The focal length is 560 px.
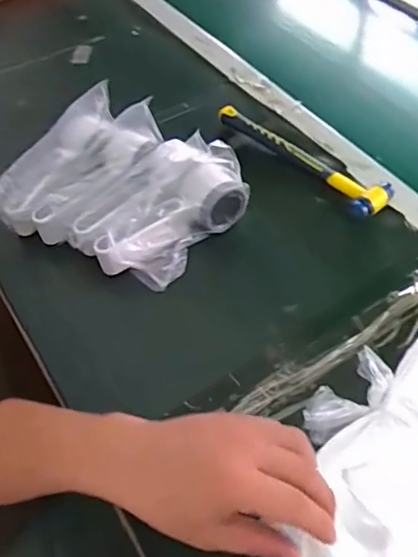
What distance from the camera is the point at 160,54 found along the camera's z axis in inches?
34.73

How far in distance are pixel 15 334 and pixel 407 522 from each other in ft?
1.905

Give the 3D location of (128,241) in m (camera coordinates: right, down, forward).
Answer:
(-0.080, -0.037, 0.561)

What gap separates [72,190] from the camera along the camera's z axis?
23.15 inches

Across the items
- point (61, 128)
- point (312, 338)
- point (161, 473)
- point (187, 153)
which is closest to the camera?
point (161, 473)

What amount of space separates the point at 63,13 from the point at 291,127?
0.496 meters

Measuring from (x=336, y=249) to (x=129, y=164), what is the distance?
0.244 metres

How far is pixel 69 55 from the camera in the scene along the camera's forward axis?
33.54 inches

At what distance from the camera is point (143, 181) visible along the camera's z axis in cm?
59.2

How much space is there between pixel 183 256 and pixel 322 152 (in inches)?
9.29

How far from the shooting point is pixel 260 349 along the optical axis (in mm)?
525

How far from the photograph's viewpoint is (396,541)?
0.366 m

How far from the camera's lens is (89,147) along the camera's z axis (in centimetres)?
61.0

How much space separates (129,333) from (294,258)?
197 mm

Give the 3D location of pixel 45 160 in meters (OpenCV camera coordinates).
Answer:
(-0.182, -0.131, 0.630)

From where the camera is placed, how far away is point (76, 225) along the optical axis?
57.6 cm

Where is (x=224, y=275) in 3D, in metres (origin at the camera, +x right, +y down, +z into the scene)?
(0.017, -0.003, 0.594)

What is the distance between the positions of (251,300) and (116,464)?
0.258 m

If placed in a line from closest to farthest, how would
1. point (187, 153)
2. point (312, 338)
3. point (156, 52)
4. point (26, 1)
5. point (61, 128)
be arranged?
point (312, 338), point (187, 153), point (61, 128), point (156, 52), point (26, 1)

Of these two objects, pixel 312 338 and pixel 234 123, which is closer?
pixel 312 338

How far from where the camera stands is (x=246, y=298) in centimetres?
57.1

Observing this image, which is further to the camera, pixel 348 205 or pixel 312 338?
pixel 348 205

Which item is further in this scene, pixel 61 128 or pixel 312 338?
pixel 61 128
